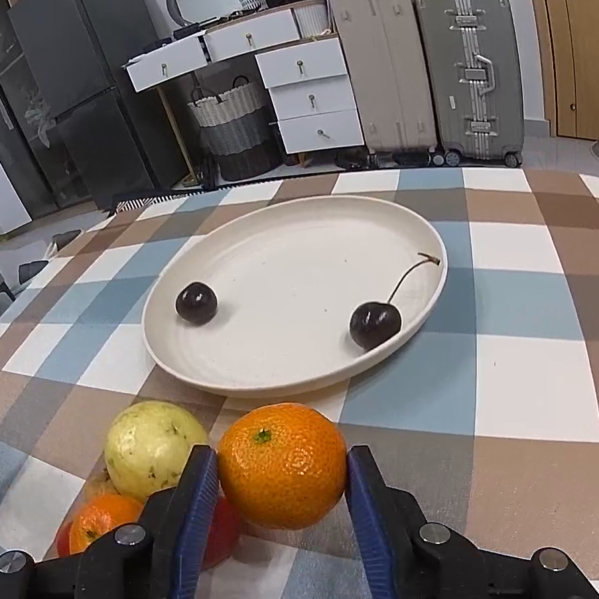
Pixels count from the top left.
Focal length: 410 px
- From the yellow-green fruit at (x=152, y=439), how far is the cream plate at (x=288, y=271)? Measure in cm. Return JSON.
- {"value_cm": 19.6}
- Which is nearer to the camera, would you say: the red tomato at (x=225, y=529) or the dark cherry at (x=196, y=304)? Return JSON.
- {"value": "red tomato"}
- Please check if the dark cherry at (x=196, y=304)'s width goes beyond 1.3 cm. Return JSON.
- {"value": true}
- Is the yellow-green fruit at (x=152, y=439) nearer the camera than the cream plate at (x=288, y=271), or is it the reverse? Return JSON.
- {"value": "yellow-green fruit"}
